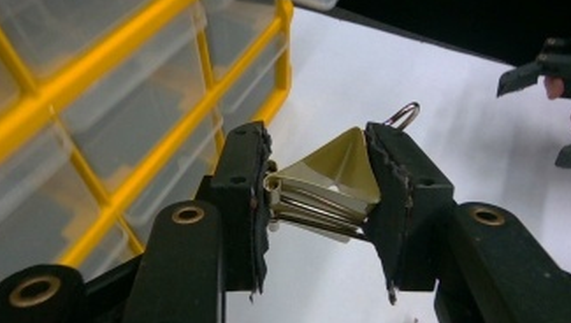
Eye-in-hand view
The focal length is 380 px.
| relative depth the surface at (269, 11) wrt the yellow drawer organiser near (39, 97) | 184 millimeters |
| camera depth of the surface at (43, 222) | 199 millimeters |
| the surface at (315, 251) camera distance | 358 millimeters |
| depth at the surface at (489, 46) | 1251 millimeters |
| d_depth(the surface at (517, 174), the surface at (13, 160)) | 253 millimeters |
